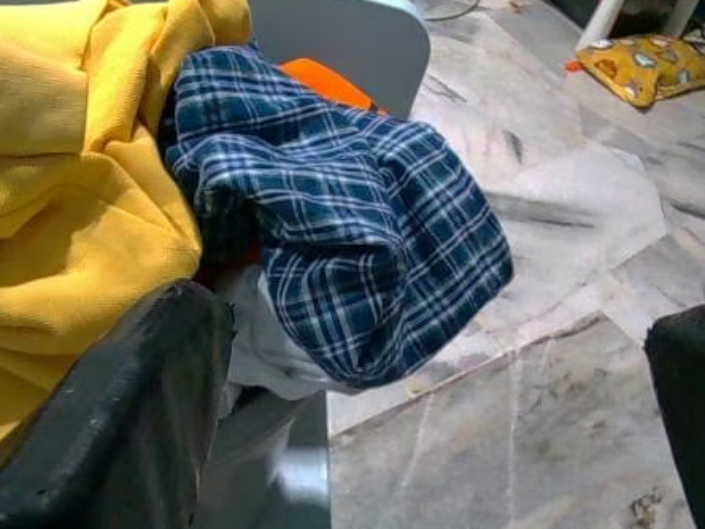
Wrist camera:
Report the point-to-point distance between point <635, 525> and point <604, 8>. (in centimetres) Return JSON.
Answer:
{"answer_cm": 124.9}
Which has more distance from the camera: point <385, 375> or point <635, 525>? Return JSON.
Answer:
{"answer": "point <635, 525>"}
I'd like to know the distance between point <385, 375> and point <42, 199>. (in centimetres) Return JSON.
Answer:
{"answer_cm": 15.2}
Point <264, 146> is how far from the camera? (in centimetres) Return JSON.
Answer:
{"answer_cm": 28.2}
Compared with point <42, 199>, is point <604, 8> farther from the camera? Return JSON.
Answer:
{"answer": true}
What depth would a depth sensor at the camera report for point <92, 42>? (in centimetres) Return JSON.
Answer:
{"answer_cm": 30.1}
